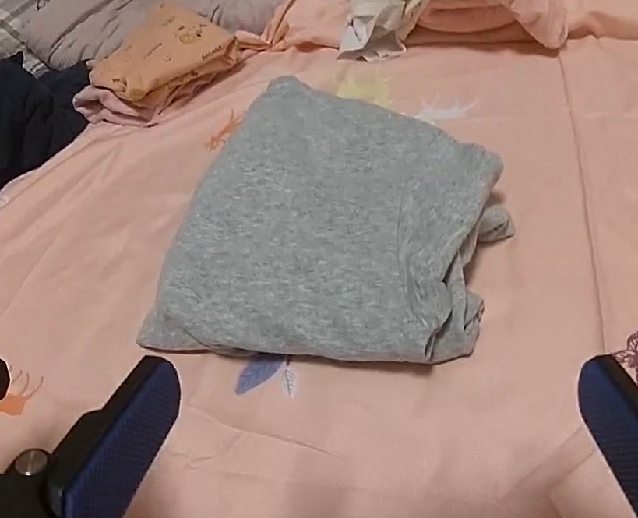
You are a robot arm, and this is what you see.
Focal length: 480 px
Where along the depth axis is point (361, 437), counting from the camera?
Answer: 248mm.
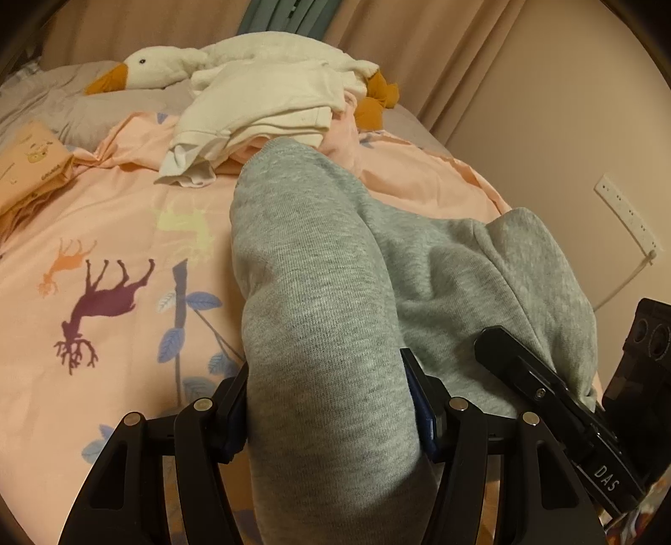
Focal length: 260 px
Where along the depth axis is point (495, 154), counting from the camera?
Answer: 1119mm.
